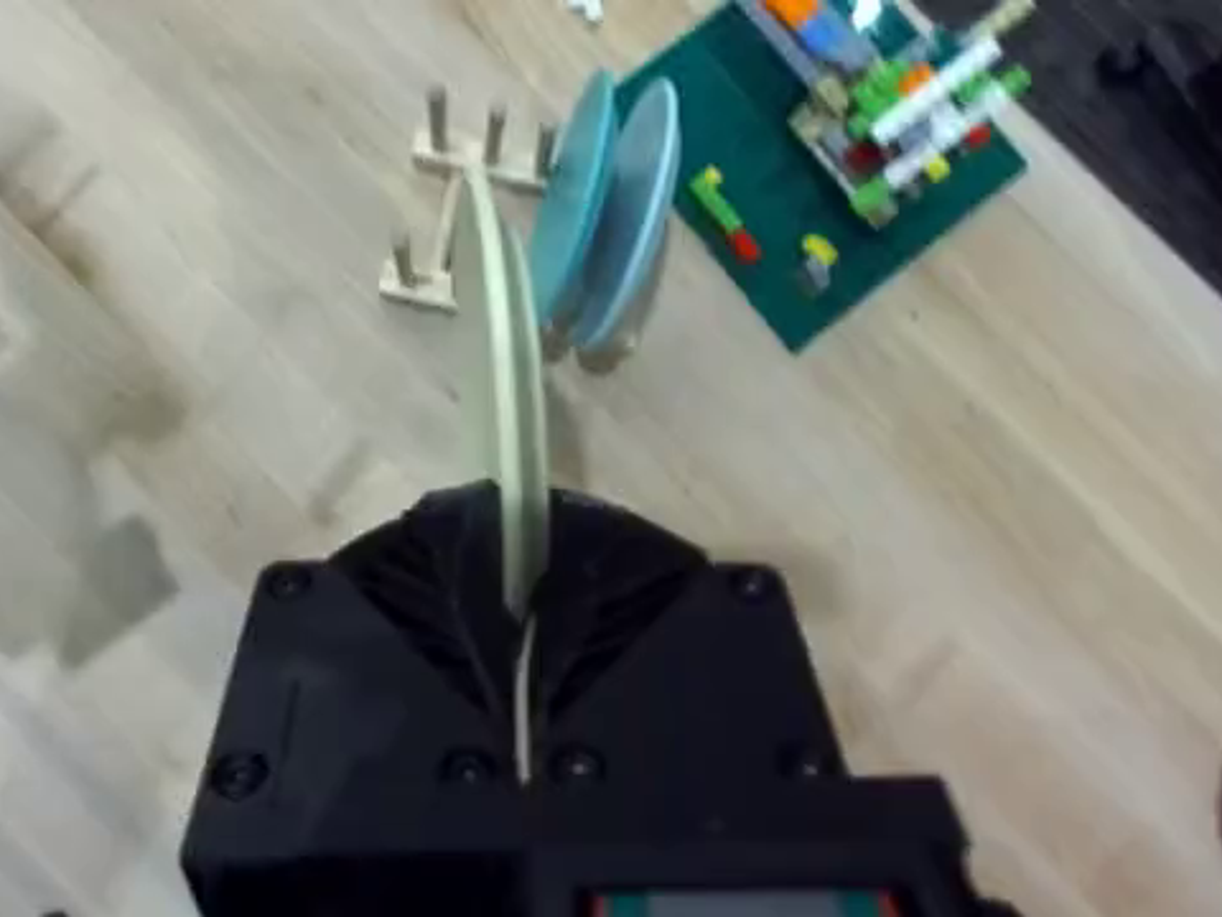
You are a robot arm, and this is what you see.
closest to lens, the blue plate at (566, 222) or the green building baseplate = The blue plate
